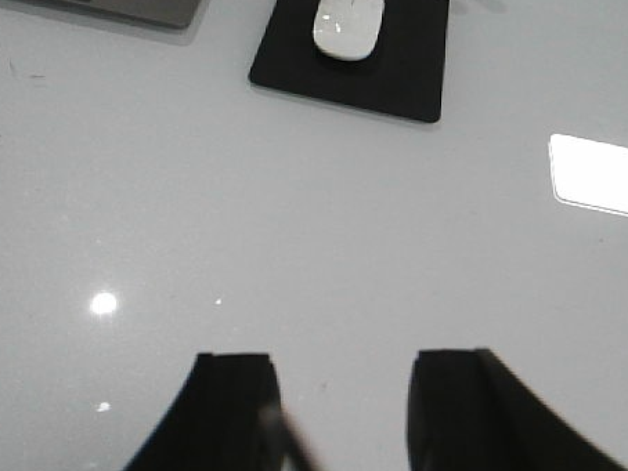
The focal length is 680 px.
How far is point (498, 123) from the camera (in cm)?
58.3
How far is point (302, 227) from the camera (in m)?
0.475
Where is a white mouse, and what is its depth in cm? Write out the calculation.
Location: (350, 13)
Edge pixels: (315, 15), (378, 31)
Apparent size = √((378 − 315)² + (31 − 15)²) = 65 px
Physical size ≈ 5.8 cm
Distance = focal length × physical size ÷ apparent size = 680 × 5.8 ÷ 65 = 60.7 cm
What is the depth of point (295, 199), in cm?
49.1
